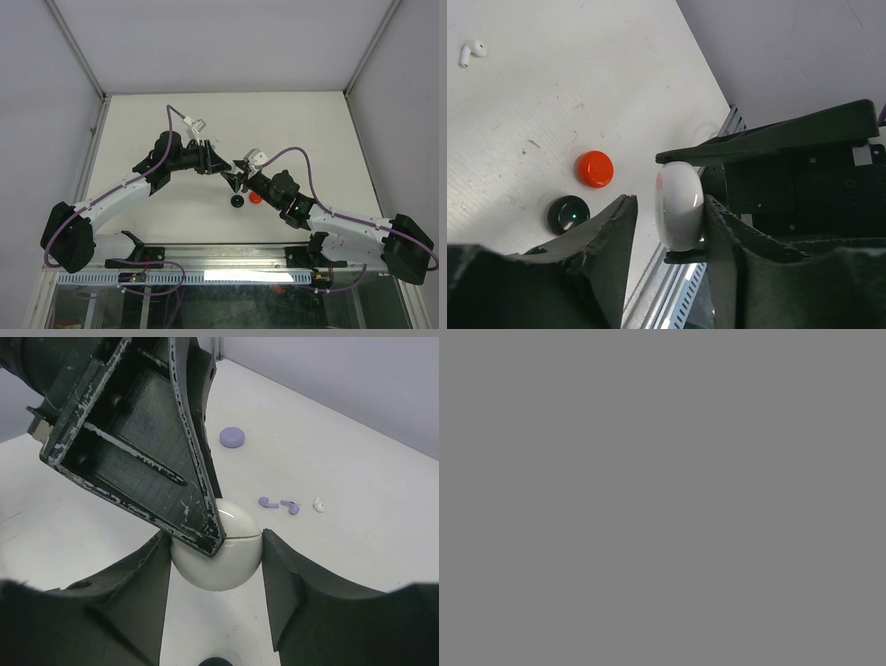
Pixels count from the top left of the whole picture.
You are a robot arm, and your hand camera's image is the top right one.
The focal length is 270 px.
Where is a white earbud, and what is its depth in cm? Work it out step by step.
Pixel: (478, 49)
Endpoints: (460, 58), (482, 44)
Apparent size = √((482 - 460)² + (58 - 44)²) = 26 px
Actual size ≈ 2.6 cm
Depth = focal length × actual size / apparent size = 270 × 2.6 / 26 = 27.0 cm
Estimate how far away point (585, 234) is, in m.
0.088
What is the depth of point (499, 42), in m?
0.294
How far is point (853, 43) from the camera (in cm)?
55.3
